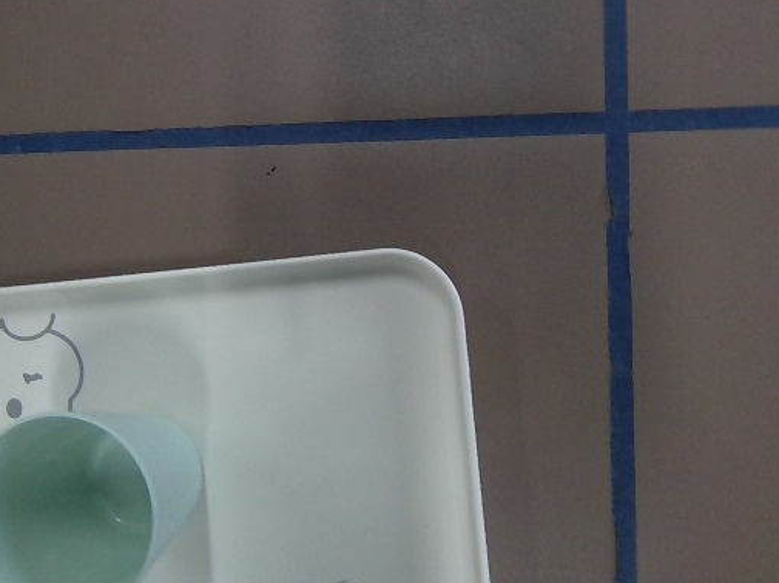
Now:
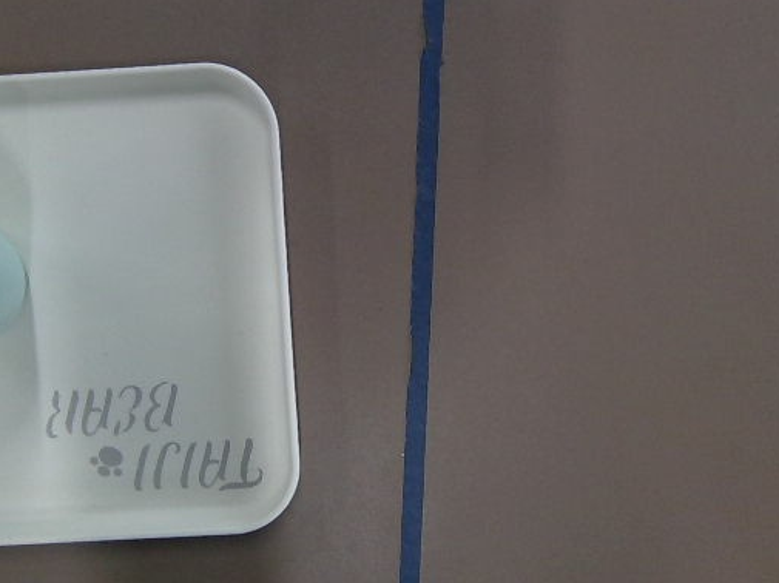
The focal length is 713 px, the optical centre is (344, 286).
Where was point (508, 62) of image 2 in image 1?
[703, 230]
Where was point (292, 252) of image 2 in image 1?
[478, 438]
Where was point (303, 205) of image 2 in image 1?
[488, 388]
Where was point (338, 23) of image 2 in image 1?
[517, 200]
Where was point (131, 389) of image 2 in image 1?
out of view
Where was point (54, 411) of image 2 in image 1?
out of view
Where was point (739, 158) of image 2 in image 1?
out of view
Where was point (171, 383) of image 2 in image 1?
[352, 582]
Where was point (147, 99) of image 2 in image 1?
[324, 284]
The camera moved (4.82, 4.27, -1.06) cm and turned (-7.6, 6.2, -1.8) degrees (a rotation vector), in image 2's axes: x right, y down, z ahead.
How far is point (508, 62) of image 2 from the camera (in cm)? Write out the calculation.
Match in image 1: (703, 230)
Lens distortion: small
With the camera's turn undone = (703, 230) rotated by (7.6, -6.2, 1.8) degrees = (619, 148)
Disparity in x = 619 - 508 = 111 px
Pixels from centre = 619 - 344 = 275 px
Depth = (focal length * move right - pixels from centre * move ahead) / disparity = (713 * 4.82 - 275 * (-1.06)) / 111 = (3436.66 - (-291.5)) / 111 = 3728.16 / 111 = 33.6 cm
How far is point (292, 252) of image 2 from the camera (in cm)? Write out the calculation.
Match in image 1: (478, 438)
Lens distortion: small
With the camera's turn undone = (478, 438) rotated by (7.6, -6.2, 1.8) degrees = (394, 343)
Disparity in x = 394 - 292 = 102 px
Pixels from centre = 394 - 344 = 50 px
Depth = (focal length * move right - pixels from centre * move ahead) / disparity = (713 * 4.82 - 50 * (-1.06)) / 102 = (3436.66 - (-53)) / 102 = 3489.66 / 102 = 34.2 cm
